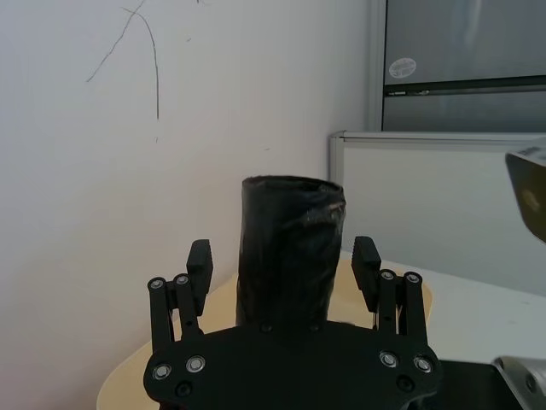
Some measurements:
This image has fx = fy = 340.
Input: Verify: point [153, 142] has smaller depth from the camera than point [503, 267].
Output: yes
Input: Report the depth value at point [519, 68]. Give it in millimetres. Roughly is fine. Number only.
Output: 928
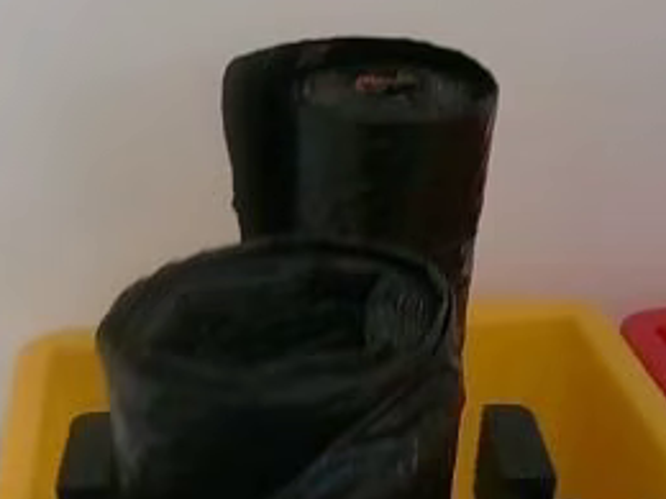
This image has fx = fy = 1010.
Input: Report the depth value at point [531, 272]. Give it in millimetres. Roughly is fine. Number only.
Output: 346
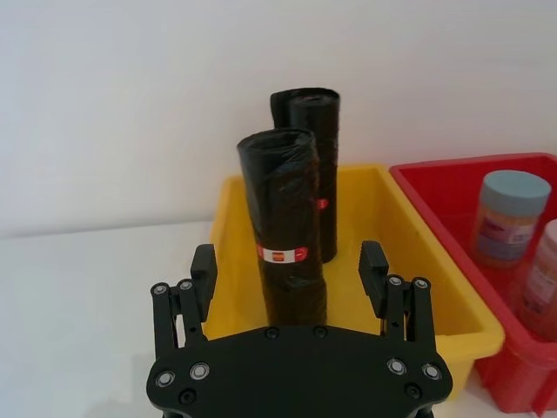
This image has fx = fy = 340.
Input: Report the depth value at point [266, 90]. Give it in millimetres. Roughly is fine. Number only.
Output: 350
